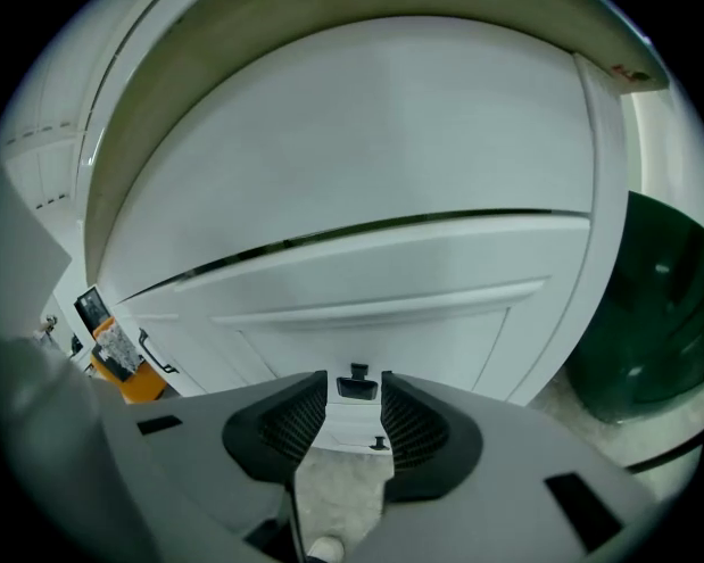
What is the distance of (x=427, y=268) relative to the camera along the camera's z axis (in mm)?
76

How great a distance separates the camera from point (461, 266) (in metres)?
0.073

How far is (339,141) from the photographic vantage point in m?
0.052

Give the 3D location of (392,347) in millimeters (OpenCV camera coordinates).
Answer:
(28, 45, 109)

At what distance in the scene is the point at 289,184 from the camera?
6.3 cm

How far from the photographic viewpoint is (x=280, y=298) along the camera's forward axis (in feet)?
0.318

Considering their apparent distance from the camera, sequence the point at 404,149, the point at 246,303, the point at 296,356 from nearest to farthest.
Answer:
the point at 404,149, the point at 246,303, the point at 296,356

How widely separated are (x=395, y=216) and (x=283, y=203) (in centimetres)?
4.7

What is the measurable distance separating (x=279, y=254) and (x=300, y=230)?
20 mm

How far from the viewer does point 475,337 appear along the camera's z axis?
0.097m

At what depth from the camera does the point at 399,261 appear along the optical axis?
0.076m

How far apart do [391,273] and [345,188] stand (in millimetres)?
43

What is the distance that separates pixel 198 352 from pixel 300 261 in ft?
0.703

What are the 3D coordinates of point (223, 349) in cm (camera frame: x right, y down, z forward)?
(-13.3, 7.0, 14.4)

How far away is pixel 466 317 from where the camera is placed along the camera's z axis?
9.0 centimetres

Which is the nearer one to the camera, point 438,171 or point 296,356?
point 438,171

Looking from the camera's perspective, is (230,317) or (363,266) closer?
(363,266)

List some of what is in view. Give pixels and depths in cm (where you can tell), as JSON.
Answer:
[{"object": "sink cabinet", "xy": [363, 275], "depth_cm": 8.2}, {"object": "dark handle", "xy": [354, 387]}]
